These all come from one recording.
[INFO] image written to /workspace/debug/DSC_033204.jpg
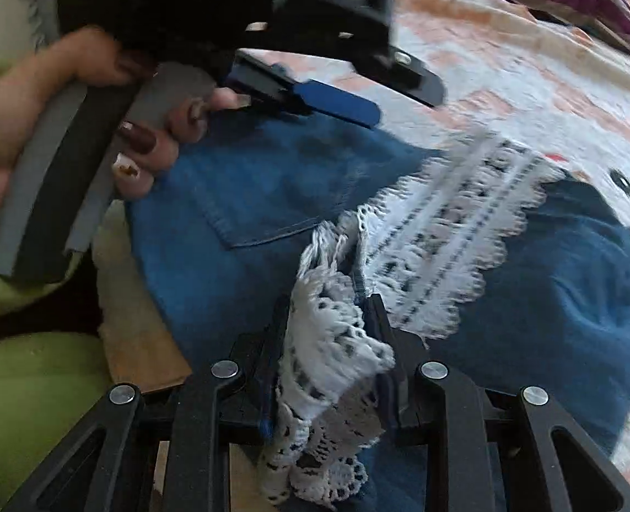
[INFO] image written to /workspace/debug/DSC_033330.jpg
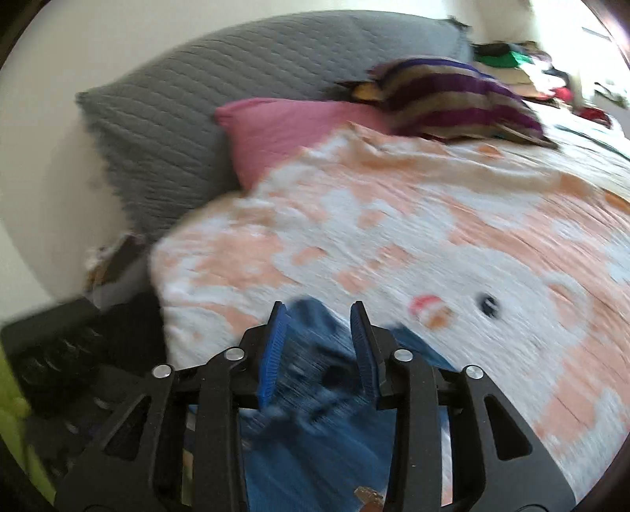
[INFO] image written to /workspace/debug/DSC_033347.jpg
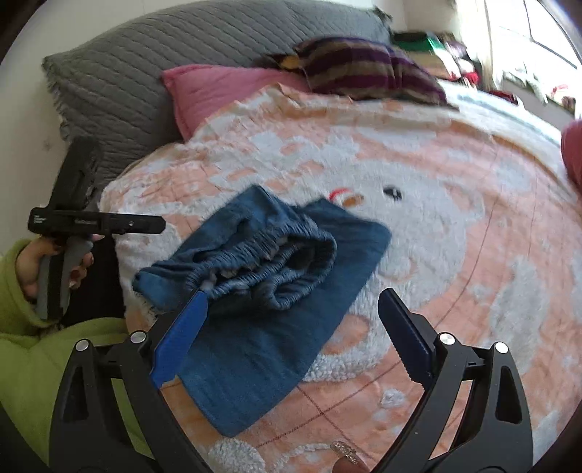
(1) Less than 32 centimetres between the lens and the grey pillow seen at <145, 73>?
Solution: No
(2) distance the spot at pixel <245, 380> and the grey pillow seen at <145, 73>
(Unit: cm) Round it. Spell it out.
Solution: Eighty-seven centimetres
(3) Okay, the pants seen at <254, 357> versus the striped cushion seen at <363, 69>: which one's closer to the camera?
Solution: The pants
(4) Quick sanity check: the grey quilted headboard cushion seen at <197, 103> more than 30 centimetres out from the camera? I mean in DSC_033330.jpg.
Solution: Yes
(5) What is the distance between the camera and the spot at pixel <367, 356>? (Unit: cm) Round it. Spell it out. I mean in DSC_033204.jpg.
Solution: Eight centimetres
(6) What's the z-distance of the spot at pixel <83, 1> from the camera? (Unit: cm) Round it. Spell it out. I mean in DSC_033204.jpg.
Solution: Seven centimetres
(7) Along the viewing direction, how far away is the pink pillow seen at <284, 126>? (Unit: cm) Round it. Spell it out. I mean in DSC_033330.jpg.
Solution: Sixty centimetres
